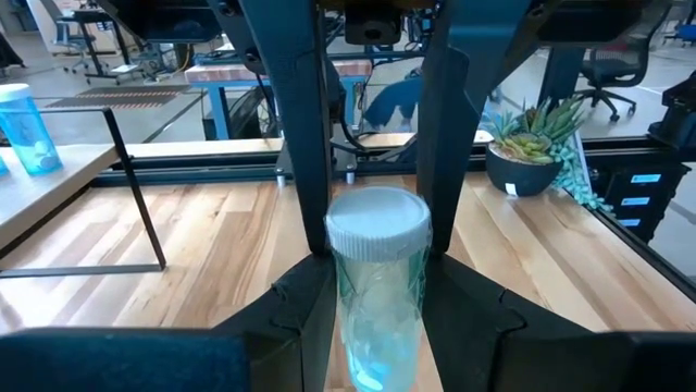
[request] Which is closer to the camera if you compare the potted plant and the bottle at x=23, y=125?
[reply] the bottle
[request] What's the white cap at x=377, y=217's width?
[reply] 27 millimetres
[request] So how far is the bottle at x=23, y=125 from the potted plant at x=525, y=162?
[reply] 501 millimetres
